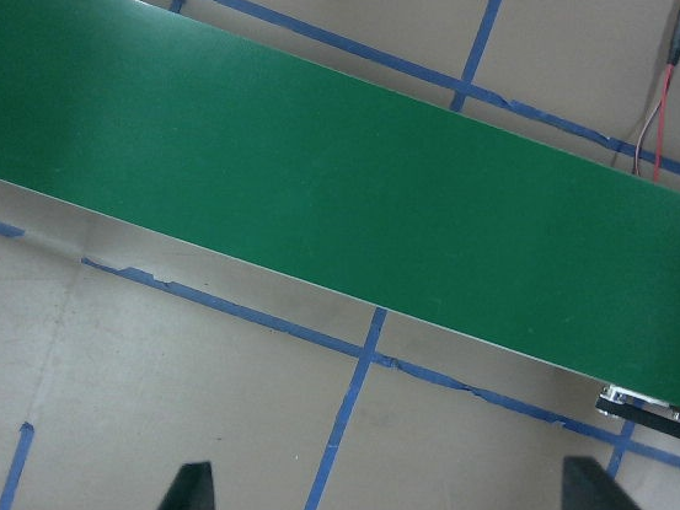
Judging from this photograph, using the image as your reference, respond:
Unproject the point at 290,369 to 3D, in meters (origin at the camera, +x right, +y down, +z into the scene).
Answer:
(-0.042, 0.097, 0.484)

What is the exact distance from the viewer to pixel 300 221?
0.408m

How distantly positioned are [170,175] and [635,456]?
0.453 meters

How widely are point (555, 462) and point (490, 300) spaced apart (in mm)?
186

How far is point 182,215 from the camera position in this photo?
1.329 ft

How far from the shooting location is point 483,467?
1.613 ft

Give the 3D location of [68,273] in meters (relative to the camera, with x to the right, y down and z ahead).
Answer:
(-0.226, 0.015, 0.476)

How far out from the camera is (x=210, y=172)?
0.406 m

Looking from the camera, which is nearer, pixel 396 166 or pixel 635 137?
pixel 396 166

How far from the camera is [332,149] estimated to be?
409 millimetres

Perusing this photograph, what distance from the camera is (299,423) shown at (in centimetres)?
48.6

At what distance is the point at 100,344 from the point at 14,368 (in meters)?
0.075

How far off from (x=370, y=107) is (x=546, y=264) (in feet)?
0.559

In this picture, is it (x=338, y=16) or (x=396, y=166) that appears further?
(x=338, y=16)

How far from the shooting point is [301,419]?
486mm

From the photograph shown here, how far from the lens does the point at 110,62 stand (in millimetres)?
403

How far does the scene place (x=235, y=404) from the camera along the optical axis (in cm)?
48.4

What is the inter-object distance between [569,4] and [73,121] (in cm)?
40.3

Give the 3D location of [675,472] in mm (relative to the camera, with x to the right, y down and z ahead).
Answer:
(296, 192, 497)

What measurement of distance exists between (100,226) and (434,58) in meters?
0.311

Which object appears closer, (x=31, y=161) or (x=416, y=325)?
(x=31, y=161)
